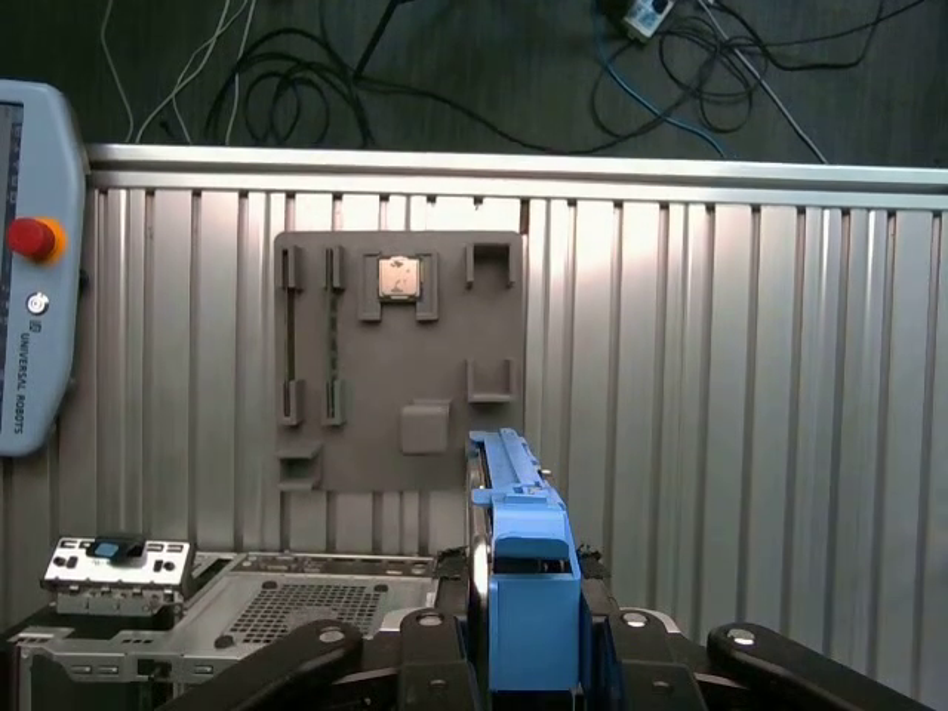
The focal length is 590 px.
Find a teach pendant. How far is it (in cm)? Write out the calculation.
Position in the image: (30, 267)
Edges: (42, 85), (42, 445)
Size in pixels = 445 - 85 = 360 px
Real size ≈ 28.5 cm
Depth = focal length * real size / size in pixels = 590 * 28.5 / 360 = 46.7 cm
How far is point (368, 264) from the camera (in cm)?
47.9
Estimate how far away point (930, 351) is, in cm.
50.6
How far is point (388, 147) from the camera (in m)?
1.318
